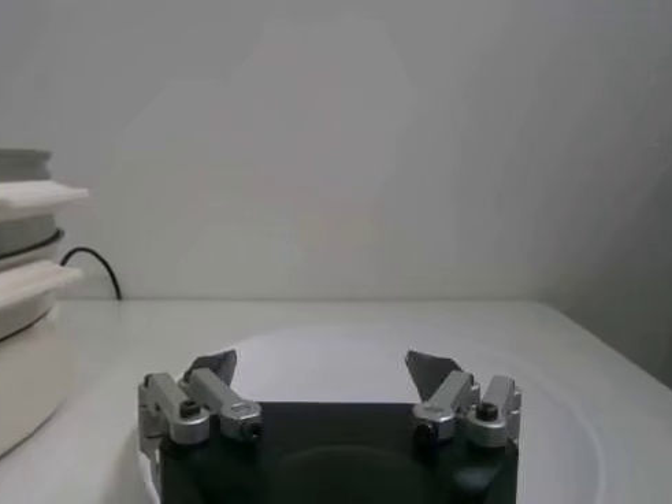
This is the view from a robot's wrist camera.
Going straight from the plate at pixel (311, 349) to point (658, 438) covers 28.5 cm.
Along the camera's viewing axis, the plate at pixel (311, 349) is 44.7 cm out.
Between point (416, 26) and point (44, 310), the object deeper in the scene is point (416, 26).
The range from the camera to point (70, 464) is 30.5 cm.
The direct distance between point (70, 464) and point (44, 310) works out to 12.2 cm.
